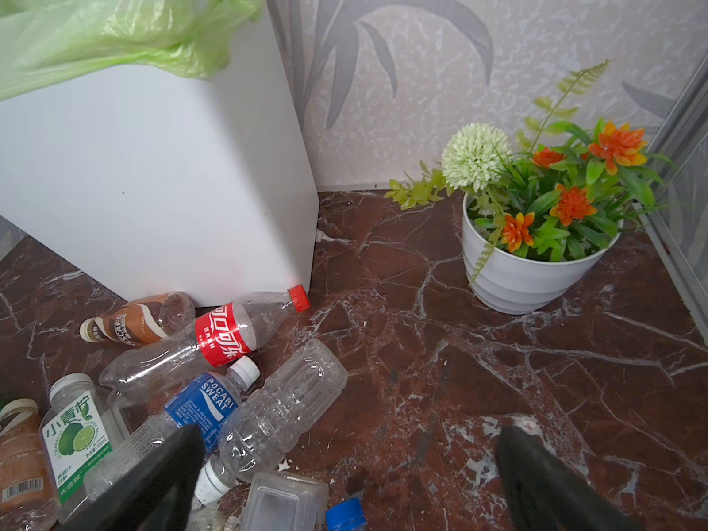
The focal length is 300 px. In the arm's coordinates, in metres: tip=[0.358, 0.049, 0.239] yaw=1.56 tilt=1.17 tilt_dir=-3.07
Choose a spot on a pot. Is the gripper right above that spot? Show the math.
Pot: at (517, 284)
Going straight down, the gripper lands at: (393, 499)
Gap right in the image ~ 0.137 m
Gap up in the image ~ 0.143 m
Image right, in the arm's axes = (cos(yaw), sin(yaw)) = (cos(1.56), sin(1.56)) = (0.011, 1.000)
Image up, in the arm's axes = (-sin(yaw), cos(yaw)) = (-1.000, 0.011)
Move = gap right * image right + gap up * image up = 0.137 * (0.011, 1.000) + 0.143 * (-1.000, 0.011) = (-0.141, 0.139) m
Target = tip + move = (0.358, 0.049) + (-0.141, 0.139) = (0.217, 0.188) m
Distance to move = sqrt((-0.141)**2 + 0.139**2) = 0.198 m
Lined up (within 0.02 m)? 0.198 >= 0.02, so no
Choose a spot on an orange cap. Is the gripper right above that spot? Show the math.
Orange cap: at (299, 295)
Going straight down, the gripper lands at: (393, 499)
Gap right in the image ~ -0.090 m
Gap up in the image ~ 0.187 m
Image right, in the arm's axes = (cos(yaw), sin(yaw)) = (cos(1.56), sin(1.56)) = (0.011, 1.000)
Image up, in the arm's axes = (-sin(yaw), cos(yaw)) = (-1.000, 0.011)
Move = gap right * image right + gap up * image up = -0.090 * (0.011, 1.000) + 0.187 * (-1.000, 0.011) = (-0.188, -0.088) m
Target = tip + move = (0.358, 0.049) + (-0.188, -0.088) = (0.170, -0.039) m
Distance to move = sqrt((-0.188)**2 + (-0.088)**2) = 0.208 m
Lined up (within 0.02 m)? 0.208 >= 0.02, so no
